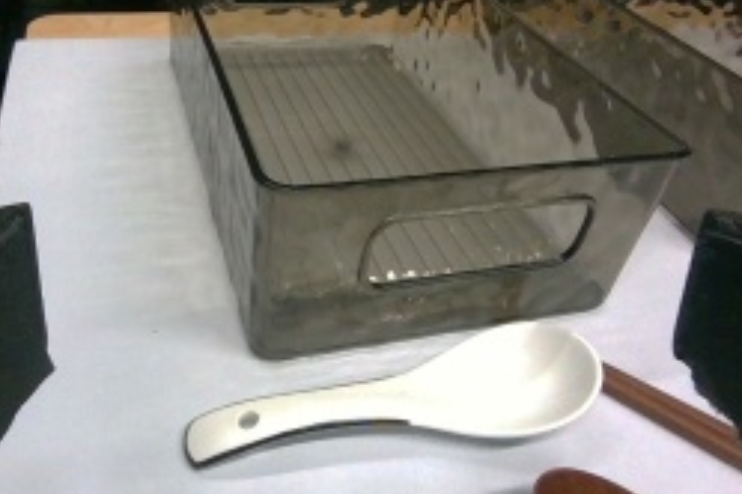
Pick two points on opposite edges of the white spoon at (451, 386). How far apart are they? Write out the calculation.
Real size ≈ 12.2 cm
Endpoints: (227, 406), (601, 374)
Apparent size = √((601 - 227)² + (406 - 374)²) = 375 px
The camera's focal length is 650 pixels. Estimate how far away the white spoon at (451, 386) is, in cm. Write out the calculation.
Distance from the camera = focal length · real size / apparent size = 650 · 12.2 / 375 = 21.1 cm
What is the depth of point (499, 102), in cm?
33.0
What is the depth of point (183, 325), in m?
0.241
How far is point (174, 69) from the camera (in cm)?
38.8
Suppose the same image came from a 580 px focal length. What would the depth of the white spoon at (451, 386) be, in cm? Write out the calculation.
Distance from the camera = focal length · real size / apparent size = 580 · 12.2 / 375 = 18.9 cm
